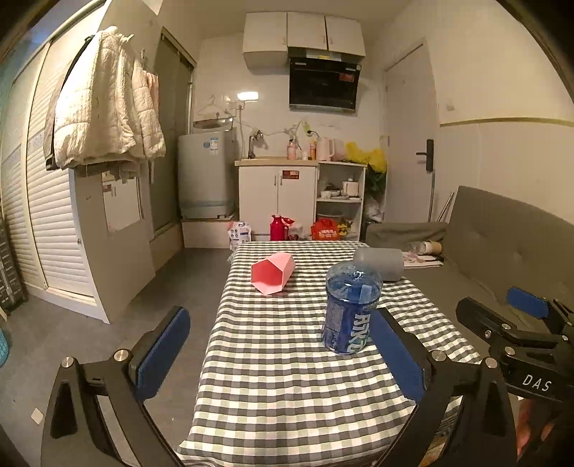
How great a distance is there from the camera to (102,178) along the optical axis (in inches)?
33.54

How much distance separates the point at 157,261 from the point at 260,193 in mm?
1083

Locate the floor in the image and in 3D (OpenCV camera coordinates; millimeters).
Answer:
(108, 341), at (-856, 482, 783)

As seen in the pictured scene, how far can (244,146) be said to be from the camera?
2189 mm

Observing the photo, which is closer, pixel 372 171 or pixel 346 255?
pixel 346 255

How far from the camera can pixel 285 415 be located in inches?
7.01

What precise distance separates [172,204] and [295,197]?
1.15m

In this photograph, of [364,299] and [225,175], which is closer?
[364,299]

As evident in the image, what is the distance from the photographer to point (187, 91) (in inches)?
73.22

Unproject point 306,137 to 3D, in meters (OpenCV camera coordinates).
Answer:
(0.296, -1.170, 2.167)

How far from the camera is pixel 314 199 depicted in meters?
2.00

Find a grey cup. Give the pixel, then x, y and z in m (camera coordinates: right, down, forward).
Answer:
(379,262), at (0.207, 0.035, 0.419)

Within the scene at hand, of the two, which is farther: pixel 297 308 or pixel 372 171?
pixel 372 171

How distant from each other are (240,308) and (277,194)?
172.8 cm

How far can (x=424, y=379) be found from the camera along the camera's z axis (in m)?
0.05

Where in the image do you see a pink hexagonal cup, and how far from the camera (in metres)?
[273, 272], 0.417 metres

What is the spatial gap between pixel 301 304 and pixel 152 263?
4.717ft

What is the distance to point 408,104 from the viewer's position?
4.777ft

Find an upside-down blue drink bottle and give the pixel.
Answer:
[350,307]

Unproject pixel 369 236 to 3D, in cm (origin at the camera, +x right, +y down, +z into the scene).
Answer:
(51.3, -5.4, 117.2)

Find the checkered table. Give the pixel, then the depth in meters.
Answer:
(287, 377), 0.229 meters

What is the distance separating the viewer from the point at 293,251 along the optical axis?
1.986ft
